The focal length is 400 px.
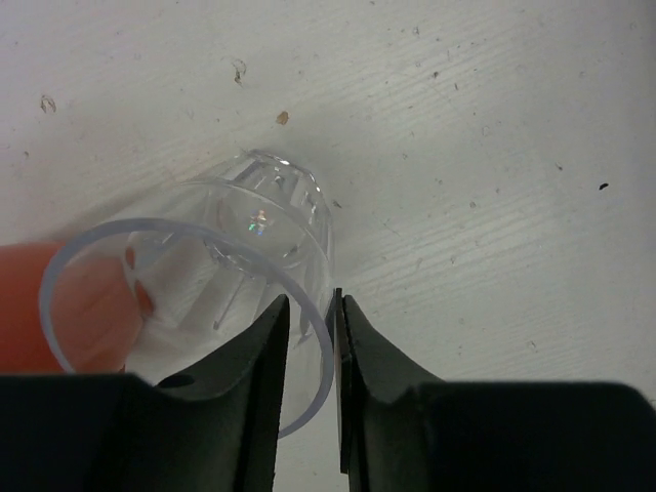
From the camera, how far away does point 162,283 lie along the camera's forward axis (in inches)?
8.02

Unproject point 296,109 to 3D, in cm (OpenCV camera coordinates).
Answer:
(-1.7, -6.4, 18.1)

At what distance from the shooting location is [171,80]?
17.8 cm

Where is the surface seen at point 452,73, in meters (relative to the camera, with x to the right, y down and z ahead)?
(0.052, -0.078, 0.176)

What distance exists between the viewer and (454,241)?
198 mm

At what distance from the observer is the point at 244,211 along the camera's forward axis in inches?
7.11

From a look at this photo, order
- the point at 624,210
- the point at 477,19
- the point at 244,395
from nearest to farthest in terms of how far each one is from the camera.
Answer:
the point at 244,395
the point at 477,19
the point at 624,210

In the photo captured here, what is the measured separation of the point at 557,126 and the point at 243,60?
145mm

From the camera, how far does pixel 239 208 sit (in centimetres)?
18.0

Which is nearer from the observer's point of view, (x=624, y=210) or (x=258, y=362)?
(x=258, y=362)

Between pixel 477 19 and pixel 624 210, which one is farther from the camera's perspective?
pixel 624 210

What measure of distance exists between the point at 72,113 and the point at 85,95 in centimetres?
1.1

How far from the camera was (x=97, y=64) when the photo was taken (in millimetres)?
176

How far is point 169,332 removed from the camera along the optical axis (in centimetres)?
21.3

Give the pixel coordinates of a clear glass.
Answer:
[235,256]

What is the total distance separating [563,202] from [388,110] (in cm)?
9.6

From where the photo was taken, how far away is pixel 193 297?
0.681 ft

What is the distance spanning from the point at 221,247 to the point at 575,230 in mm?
174
